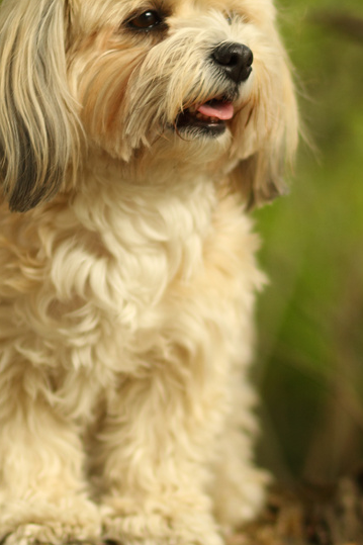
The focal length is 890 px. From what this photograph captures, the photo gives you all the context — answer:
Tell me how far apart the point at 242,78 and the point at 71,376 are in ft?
2.68

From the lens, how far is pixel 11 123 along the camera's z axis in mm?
2028

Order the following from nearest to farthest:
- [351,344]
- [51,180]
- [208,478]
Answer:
[51,180], [208,478], [351,344]

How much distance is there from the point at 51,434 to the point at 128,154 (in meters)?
0.76

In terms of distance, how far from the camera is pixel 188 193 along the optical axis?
2.22 meters

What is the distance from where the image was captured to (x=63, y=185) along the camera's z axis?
2058mm

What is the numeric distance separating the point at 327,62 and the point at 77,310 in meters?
4.14

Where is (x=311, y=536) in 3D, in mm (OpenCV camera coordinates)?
(375, 759, 2553)

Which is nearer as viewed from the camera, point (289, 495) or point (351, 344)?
point (289, 495)

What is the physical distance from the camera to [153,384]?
232 centimetres

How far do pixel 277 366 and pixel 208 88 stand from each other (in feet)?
17.8

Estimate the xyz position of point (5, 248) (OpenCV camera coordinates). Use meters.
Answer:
(-0.42, -0.06, 2.12)

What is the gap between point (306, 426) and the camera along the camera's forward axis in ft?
24.8

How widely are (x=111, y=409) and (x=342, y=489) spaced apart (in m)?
0.79

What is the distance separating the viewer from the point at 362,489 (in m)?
2.69

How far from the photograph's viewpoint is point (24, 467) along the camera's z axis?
2.22 meters

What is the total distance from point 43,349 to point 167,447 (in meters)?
0.45

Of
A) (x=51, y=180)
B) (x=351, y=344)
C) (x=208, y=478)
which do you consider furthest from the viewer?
(x=351, y=344)

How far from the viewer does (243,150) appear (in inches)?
86.2

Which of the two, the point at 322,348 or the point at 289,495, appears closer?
the point at 289,495

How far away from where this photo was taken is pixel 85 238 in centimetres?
215

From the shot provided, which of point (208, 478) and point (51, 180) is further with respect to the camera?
point (208, 478)

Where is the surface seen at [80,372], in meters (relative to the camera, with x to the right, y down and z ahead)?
(-0.25, 0.25, 2.18)
